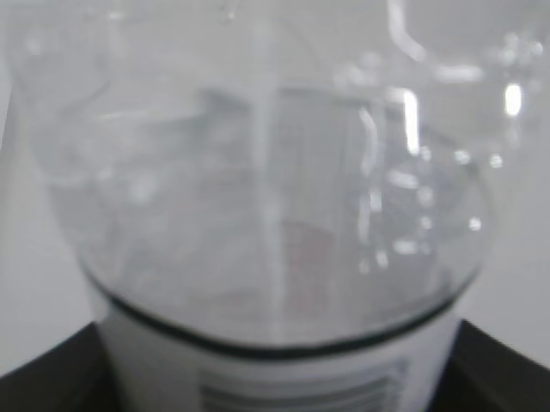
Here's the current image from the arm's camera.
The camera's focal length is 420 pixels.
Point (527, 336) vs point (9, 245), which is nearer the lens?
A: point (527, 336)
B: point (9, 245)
A: point (527, 336)
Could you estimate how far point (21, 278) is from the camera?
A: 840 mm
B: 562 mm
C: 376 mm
C: 376 mm
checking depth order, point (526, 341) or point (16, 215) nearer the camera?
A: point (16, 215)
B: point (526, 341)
B: point (526, 341)
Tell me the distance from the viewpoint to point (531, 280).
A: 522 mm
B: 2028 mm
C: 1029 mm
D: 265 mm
D: 265 mm
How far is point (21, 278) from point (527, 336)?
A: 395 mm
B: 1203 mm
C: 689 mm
A: 395 mm
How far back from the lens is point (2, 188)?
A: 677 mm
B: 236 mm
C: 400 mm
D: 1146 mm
C: 400 mm
